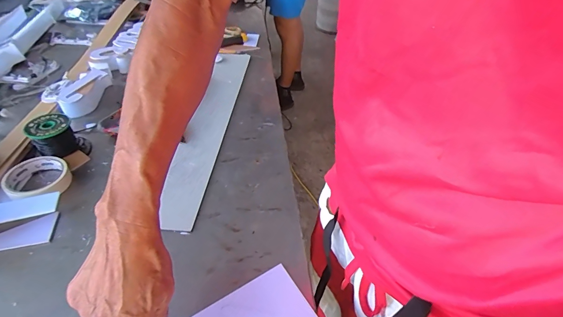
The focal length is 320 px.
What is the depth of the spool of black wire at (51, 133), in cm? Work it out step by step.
Endpoints: (24, 134), (69, 118)
Real size: about 8.4 cm
Size in the image = sqrt((69 - 24)^2 + (134 - 118)^2) = 48 px
Depth = focal length * real size / size in the image = 320 * 8.4 / 48 = 56.0 cm
